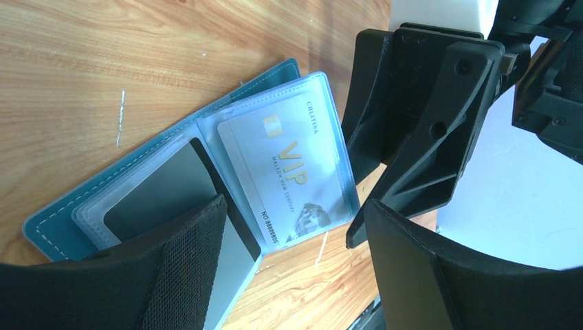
Input: If a divider were set up midway between the black card at (161,192) and the white-grey VIP card at (292,172), which compartment would the white-grey VIP card at (292,172) end up in, from the camera's view: left or right?
Output: Right
Input: With only leftward moves allowed in the camera's view, which of the white-grey VIP card at (292,172) or the black card at (161,192) should be moved to close the gap between them?
Output: The white-grey VIP card
